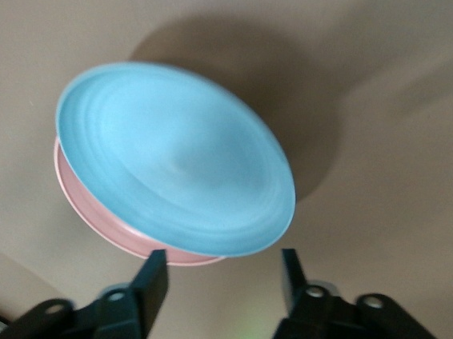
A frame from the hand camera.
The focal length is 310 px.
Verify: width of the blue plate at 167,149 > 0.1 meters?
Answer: Yes.
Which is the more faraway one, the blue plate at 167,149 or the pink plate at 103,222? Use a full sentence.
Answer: Seen from the camera, of the blue plate at 167,149 and the pink plate at 103,222 the further one is the pink plate.
